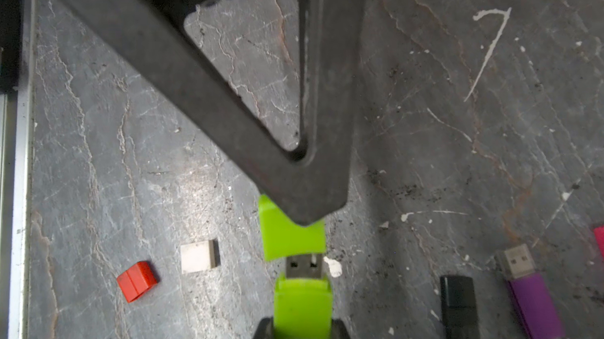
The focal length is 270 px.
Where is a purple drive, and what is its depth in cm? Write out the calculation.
Location: (531, 298)
Endpoints: (512, 302), (546, 288)
Apparent span = √((546 - 512)² + (302 - 288)²) = 37 px
Real span ≈ 1.9 cm
Distance = focal length · real span / apparent span = 270 · 1.9 / 37 = 13.9 cm
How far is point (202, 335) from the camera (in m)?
0.162
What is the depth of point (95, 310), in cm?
16.9
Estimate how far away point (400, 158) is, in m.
0.172
